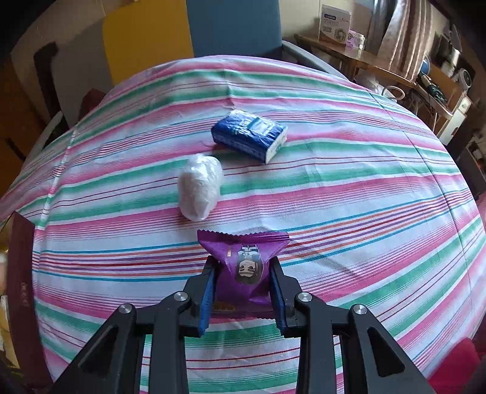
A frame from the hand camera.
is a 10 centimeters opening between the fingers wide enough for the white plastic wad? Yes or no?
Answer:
Yes
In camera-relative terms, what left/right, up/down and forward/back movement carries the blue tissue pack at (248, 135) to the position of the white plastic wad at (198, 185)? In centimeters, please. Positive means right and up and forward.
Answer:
(-4.2, -6.0, -3.6)
